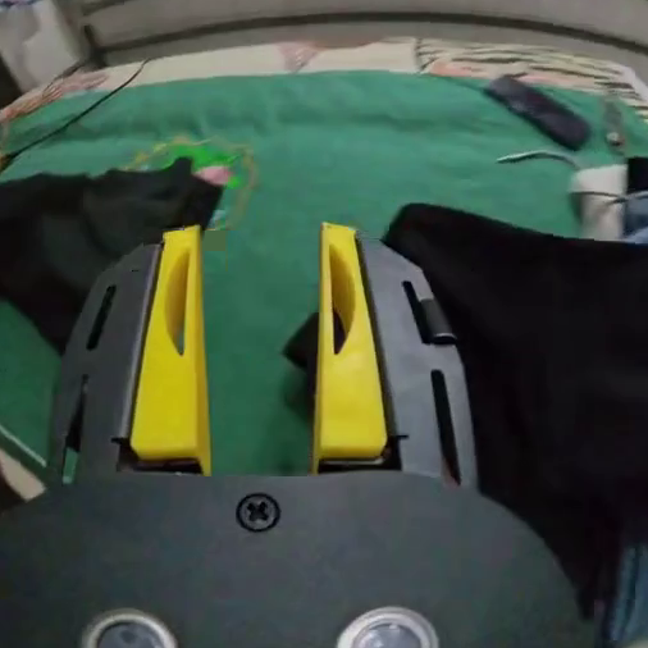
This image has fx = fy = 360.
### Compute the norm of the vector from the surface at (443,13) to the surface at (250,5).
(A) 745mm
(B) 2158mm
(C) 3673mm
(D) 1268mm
A

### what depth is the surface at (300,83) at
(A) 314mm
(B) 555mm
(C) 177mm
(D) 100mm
B

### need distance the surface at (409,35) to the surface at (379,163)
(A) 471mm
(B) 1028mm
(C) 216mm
B

